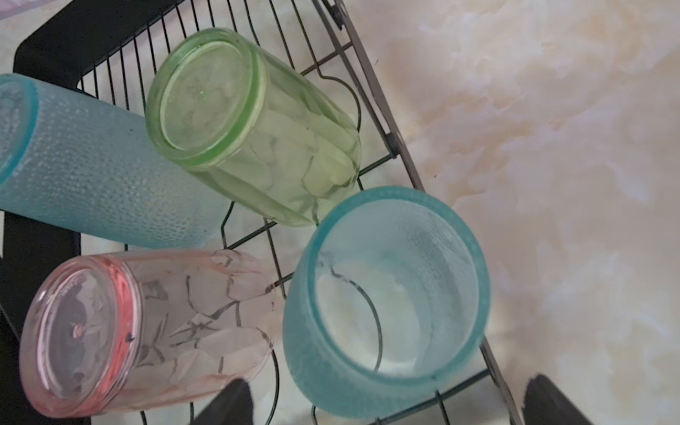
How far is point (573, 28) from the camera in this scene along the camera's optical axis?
206 millimetres

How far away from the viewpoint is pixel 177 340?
175mm

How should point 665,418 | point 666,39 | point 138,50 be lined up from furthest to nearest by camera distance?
point 138,50 → point 666,39 → point 665,418

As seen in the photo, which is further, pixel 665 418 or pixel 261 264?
pixel 261 264

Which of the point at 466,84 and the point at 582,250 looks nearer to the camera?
the point at 582,250

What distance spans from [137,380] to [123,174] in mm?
99

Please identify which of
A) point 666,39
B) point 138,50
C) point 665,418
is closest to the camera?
point 665,418

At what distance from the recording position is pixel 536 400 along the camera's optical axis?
8.4cm

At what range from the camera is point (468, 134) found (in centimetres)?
22.3

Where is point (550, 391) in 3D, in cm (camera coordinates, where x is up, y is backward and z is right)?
(-4.0, -8.1, 5.1)

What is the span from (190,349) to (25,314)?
17.1 cm

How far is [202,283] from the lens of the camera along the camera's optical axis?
7.57 inches

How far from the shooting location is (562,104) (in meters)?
0.201

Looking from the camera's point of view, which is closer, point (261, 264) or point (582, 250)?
point (582, 250)

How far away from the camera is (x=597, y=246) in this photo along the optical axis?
180mm

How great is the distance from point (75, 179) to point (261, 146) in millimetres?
98

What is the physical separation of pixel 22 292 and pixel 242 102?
0.239 meters

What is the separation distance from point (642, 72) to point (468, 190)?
120 mm

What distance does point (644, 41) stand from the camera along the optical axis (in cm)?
18.7

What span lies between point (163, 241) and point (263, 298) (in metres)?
0.077

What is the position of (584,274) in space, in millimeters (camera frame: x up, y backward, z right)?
(-32, -180, 135)

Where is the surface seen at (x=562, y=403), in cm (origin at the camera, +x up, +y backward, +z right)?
(-4.1, -7.6, 5.1)

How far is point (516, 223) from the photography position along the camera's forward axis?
20.1cm
